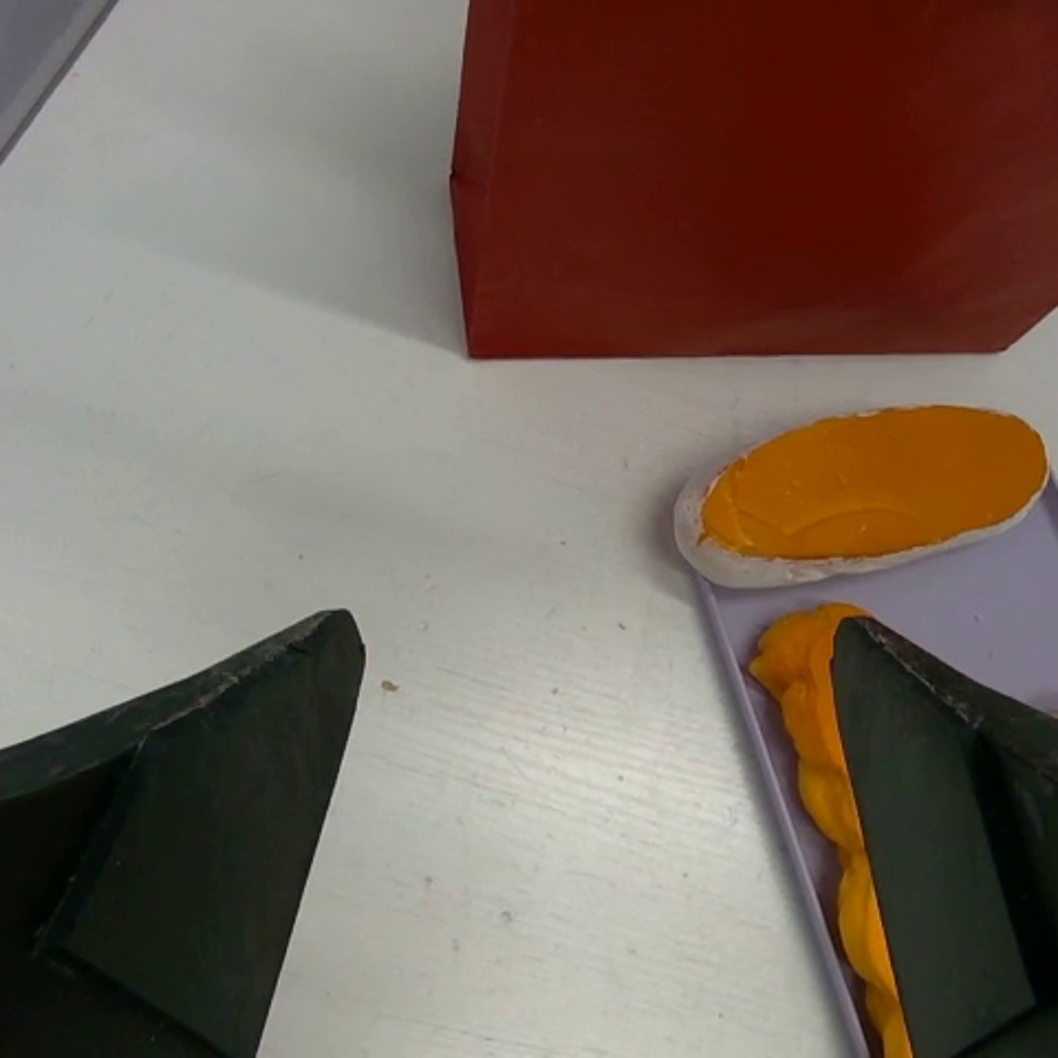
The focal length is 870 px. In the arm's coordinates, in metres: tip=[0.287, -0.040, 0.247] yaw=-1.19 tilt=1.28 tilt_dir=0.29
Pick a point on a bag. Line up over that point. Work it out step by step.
Bag: at (695, 177)
Going straight down, the gripper lands at: (455, 781)
Error right in the image ≈ 0.060 m
Error up in the image ≈ 0.210 m
Image right, in the arm's axes = (cos(yaw), sin(yaw)) = (cos(-1.19), sin(-1.19)) = (0.372, -0.928)
Image up, in the arm's axes = (-sin(yaw), cos(yaw)) = (0.928, 0.372)
Move = error right × image right + error up × image up = 0.060 × (0.372, -0.928) + 0.210 × (0.928, 0.372) = (0.217, 0.022) m
New position = tip + move = (0.287, -0.040) + (0.217, 0.022) = (0.504, -0.018) m
Length of the move = √(0.217² + 0.022²) = 0.218 m
Lined up to begin with (within 0.02 m)? 0.218 ≥ 0.02, so no
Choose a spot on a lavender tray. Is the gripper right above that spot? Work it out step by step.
Lavender tray: at (1015, 607)
Going straight down, the gripper lands at: (455, 781)
Error right in the image ≈ 0.283 m
Error up in the image ≈ 0.096 m
Image right, in the arm's axes = (cos(yaw), sin(yaw)) = (cos(-1.19), sin(-1.19)) = (0.372, -0.928)
Image up, in the arm's axes = (-sin(yaw), cos(yaw)) = (0.928, 0.372)
Move = error right × image right + error up × image up = 0.283 × (0.372, -0.928) + 0.096 × (0.928, 0.372) = (0.194, -0.227) m
New position = tip + move = (0.287, -0.040) + (0.194, -0.227) = (0.481, -0.267) m
Length of the move = √(0.194² + (-0.227)²) = 0.299 m
Lined up (within 0.02 m)? 0.299 ≥ 0.02, so no
